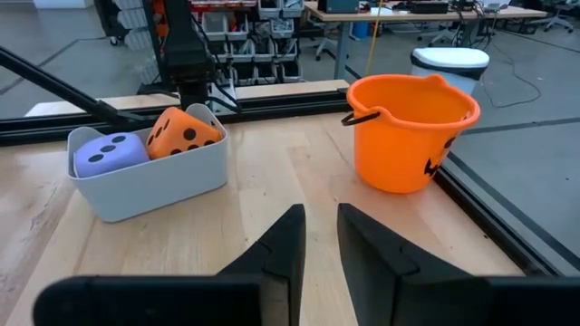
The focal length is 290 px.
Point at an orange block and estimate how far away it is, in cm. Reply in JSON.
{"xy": [179, 134], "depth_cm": 38.7}
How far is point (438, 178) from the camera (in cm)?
44.8
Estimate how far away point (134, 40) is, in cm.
236.0
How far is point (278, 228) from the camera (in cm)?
8.1
